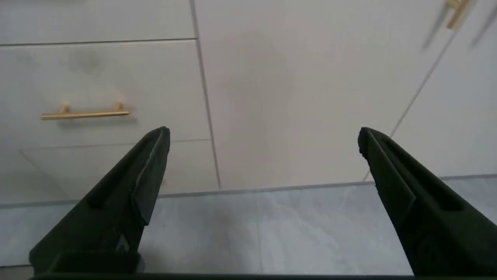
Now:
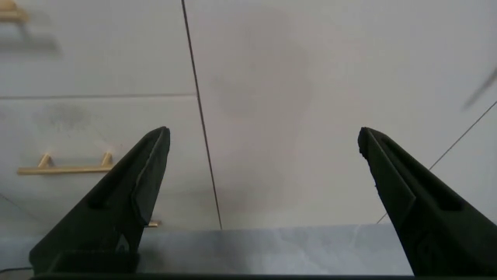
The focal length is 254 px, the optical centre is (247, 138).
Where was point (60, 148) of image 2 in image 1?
[78, 97]
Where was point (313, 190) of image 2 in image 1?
[302, 145]
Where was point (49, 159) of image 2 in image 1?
[68, 107]
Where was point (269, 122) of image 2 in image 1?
[257, 68]
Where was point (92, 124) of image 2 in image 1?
[106, 71]
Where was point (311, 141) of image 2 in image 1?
[295, 89]
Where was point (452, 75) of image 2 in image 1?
[407, 16]
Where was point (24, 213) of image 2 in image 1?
[40, 174]
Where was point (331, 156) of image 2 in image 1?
[315, 106]
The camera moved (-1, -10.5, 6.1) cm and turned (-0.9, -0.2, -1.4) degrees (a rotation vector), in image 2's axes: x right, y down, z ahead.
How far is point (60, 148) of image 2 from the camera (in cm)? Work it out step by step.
In image 1: (78, 97)
Lens distortion: small
With the camera's turn undone = (78, 97) rotated by (0.9, 0.2, 1.4) degrees = (80, 89)
Disparity in y = 89 − 148 = -59 px
Pixels from centre = 89 − 138 = -49 px
Depth = (focal length × move down − pixels from centre × move ahead) ÷ disparity = (254 × (-10.5) − (-49) × 6.1) ÷ (-59) = (-2667 − (-298.9)) ÷ (-59) = -2368.1 ÷ (-59) = 40.1 cm
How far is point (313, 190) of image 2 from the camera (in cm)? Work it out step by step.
In image 1: (302, 145)
Lens distortion: small
With the camera's turn undone = (302, 145) rotated by (0.9, 0.2, 1.4) degrees = (303, 142)
Disparity in y = 142 − 190 = -48 px
Pixels from centre = 142 − 138 = 4 px
Depth = (focal length × move down − pixels from centre × move ahead) ÷ disparity = (254 × (-10.5) − 4 × 6.1) ÷ (-48) = (-2667 − 24.4) ÷ (-48) = -2691.4 ÷ (-48) = 56.1 cm
